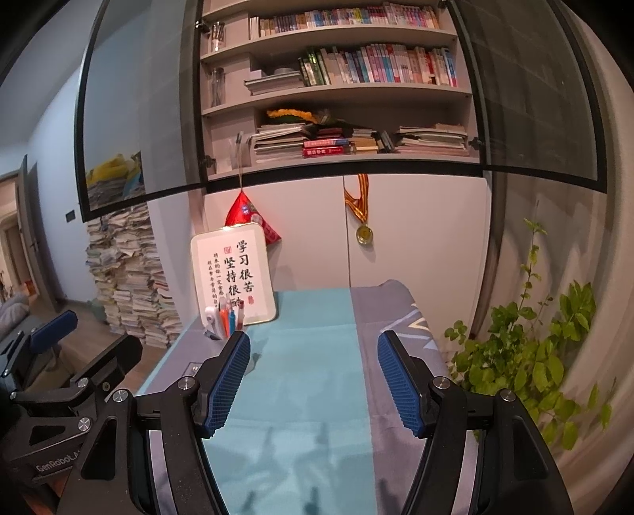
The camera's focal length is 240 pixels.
If you measured from the camera, would the spot at pixel x=443, y=238 or the spot at pixel x=139, y=289 be closer?
=> spot at pixel x=443, y=238
What's the range from the camera to the spot at pixel x=205, y=274 in centimeters?
=> 54.7
What's the z-distance of the spot at pixel x=221, y=102 from the camera in centimeters?
=> 72.7
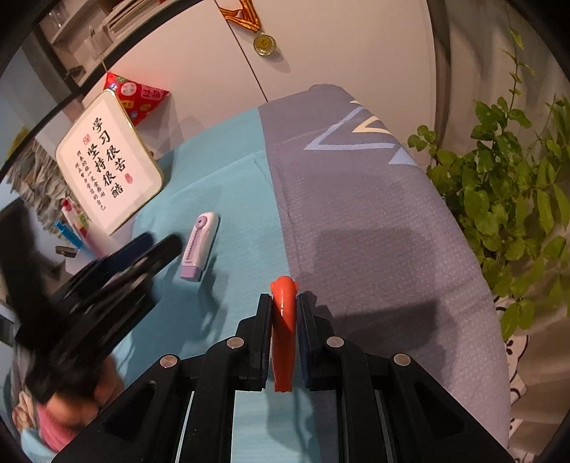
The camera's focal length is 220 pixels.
If you measured from the camera, would the spot at pixel x=392, y=244 or the spot at pixel x=303, y=402 be closer?
=> spot at pixel x=303, y=402
What's the range from the camera to the spot at pixel x=412, y=245 in centimeters?
=> 15.0
What's the z-distance of the spot at pixel x=281, y=182 from the camera in centimeters?
=> 23.3
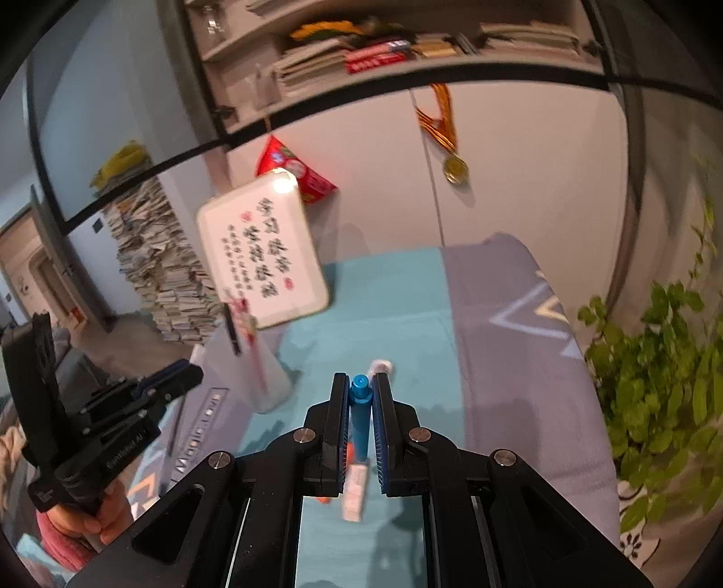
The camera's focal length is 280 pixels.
If you measured from the camera, would the spot at pixel x=447, y=429 or the spot at pixel x=494, y=116 be closer?
=> spot at pixel x=447, y=429
What's the range from the camera to the spot at pixel x=354, y=537 in centimeters?
=> 17.7
What's the z-distance of the spot at pixel x=505, y=322 from the camera in centimeters?
=> 31.6
